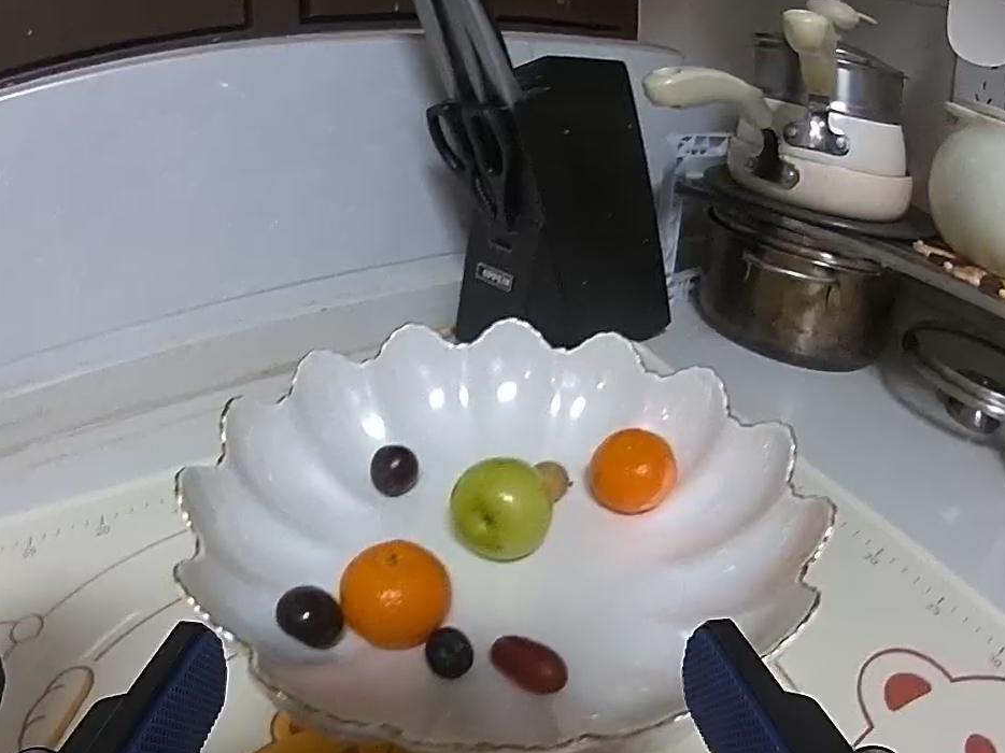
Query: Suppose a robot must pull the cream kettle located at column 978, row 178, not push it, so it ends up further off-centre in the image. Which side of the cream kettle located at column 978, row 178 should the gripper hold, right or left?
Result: right
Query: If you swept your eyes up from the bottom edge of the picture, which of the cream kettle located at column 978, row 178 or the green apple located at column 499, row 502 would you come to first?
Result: the green apple
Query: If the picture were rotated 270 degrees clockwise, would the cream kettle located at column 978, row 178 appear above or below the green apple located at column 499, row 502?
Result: above
